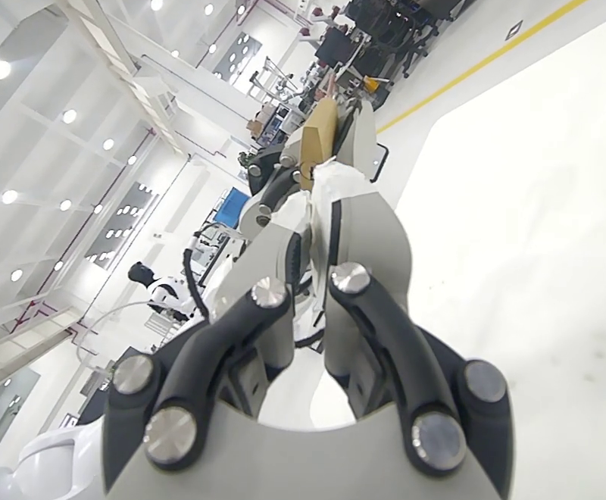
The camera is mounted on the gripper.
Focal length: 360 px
[INFO] the surface at (504, 211) camera depth: 1.4 ft
[INFO] the surface at (495, 399)/the surface at (70, 279) farther from lens: the surface at (70, 279)
[INFO] the surface at (64, 248) vs the surface at (26, 160) farther: the surface at (64, 248)
[INFO] the surface at (60, 216) z distance from camera: 20.4 ft
[INFO] 3D distance between the surface at (504, 211) and the surface at (26, 160): 20.6 ft
[INFO] measured distance the surface at (70, 279) to the surface at (60, 216): 4.8 ft
[INFO] viewer distance to the surface at (177, 182): 23.9 ft
[INFO] real distance the surface at (64, 248) to the surface at (495, 399): 26.7 ft
